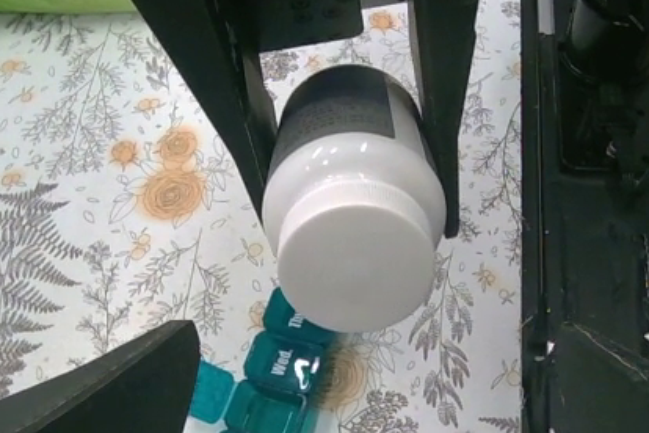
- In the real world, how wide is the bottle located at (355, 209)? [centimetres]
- 4.8 cm
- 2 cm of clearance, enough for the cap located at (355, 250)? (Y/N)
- N
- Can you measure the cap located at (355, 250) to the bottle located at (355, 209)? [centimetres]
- 1.1 cm
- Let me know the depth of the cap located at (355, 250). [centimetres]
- 14.5 cm
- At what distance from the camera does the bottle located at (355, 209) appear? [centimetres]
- 13.9 cm
